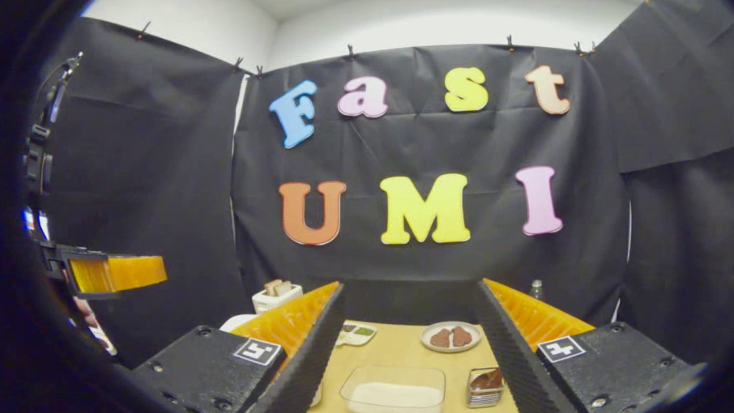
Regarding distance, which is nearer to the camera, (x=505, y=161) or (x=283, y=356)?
(x=283, y=356)

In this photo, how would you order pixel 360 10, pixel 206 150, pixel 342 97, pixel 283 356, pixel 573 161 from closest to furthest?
pixel 283 356, pixel 573 161, pixel 206 150, pixel 342 97, pixel 360 10

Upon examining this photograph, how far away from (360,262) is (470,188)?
0.569m

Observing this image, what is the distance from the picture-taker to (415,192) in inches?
41.17

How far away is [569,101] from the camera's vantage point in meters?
0.870

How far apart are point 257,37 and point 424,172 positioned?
71.76 inches

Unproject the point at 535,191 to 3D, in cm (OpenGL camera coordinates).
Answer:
(67.4, 5.7, -89.3)

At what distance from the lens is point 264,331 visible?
9.6 cm

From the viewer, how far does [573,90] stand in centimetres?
85.7

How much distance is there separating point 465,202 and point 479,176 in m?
0.140

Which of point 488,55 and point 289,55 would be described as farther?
point 289,55

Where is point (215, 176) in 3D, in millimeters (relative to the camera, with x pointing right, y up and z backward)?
(-701, 132, -1039)

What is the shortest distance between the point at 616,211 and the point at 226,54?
246.6 centimetres

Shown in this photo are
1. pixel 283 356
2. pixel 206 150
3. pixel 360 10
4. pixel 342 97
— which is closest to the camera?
pixel 283 356

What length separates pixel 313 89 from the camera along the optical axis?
117.2 cm

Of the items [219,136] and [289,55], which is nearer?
[219,136]

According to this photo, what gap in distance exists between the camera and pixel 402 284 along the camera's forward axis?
1.003 metres

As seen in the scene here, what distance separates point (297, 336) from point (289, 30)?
226.5cm

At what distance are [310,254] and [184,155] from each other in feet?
2.599

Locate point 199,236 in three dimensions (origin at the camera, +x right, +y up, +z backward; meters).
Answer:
(-0.754, -0.165, -0.983)

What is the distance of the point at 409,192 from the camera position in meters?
1.052

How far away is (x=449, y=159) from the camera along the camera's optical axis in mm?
1029

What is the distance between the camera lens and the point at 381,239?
1054 mm
